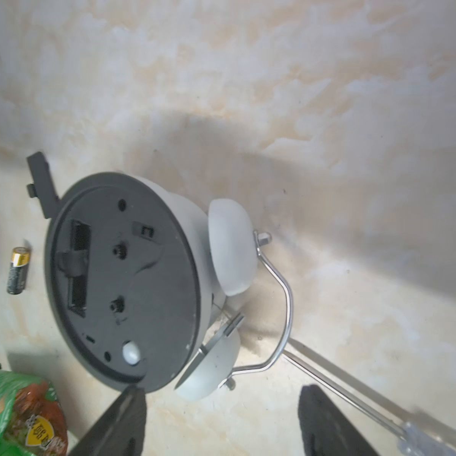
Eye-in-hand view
nearer to end effector the thin metal rod located at (292,358) vs the battery located at (21,254): The thin metal rod.
